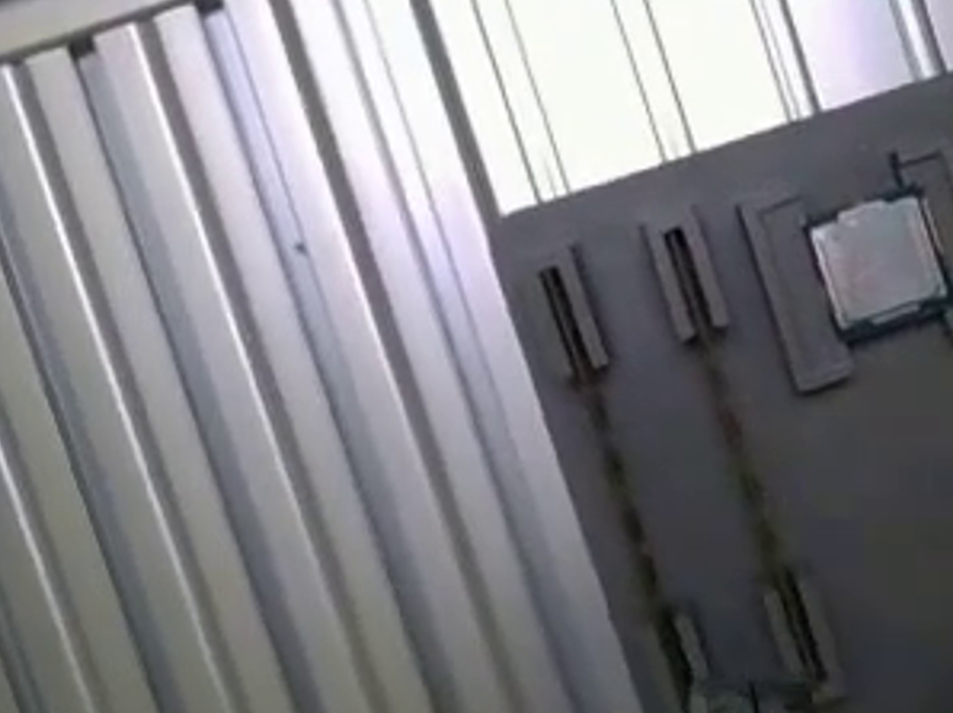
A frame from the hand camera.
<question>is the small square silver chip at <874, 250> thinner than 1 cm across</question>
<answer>No</answer>
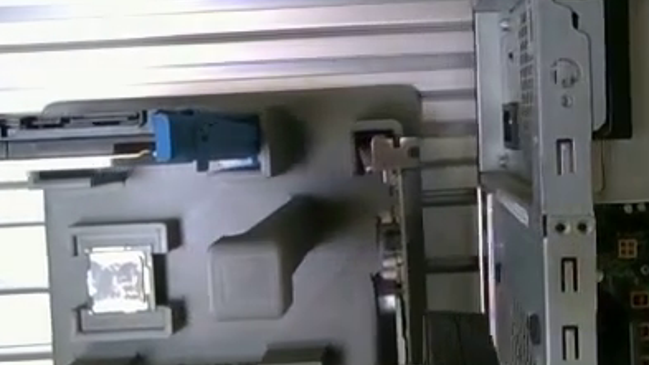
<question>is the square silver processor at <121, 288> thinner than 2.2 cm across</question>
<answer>No</answer>
